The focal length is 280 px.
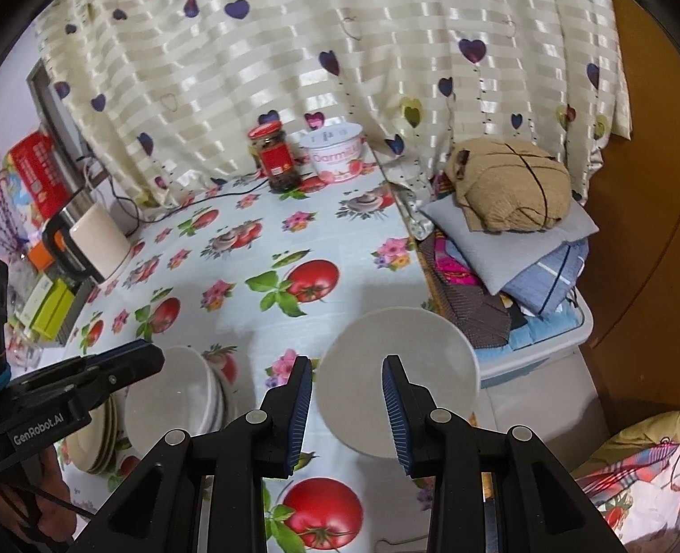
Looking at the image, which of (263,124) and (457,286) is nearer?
(263,124)

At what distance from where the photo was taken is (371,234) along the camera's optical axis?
360mm

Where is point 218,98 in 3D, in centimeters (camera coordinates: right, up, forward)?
(-26.3, 39.1, 46.2)

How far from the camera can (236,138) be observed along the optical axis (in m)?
0.543

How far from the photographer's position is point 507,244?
0.478 m

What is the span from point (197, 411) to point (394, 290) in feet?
0.728

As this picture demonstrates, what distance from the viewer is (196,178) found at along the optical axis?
594mm

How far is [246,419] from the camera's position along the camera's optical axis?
0.239 feet

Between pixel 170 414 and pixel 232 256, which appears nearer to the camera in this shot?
pixel 170 414

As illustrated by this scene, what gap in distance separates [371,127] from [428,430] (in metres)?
0.553

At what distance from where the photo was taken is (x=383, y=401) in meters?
0.162

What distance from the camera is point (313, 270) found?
0.340 meters

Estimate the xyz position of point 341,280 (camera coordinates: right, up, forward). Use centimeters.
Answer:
(0.1, -0.4, 31.7)

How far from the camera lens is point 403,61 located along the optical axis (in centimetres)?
43.2

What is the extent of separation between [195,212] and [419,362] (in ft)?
1.986

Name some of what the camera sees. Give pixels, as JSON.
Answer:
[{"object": "kettle", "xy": [88, 239]}]

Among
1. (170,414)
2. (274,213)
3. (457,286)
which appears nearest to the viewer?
(170,414)

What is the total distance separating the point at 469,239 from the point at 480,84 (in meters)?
0.387
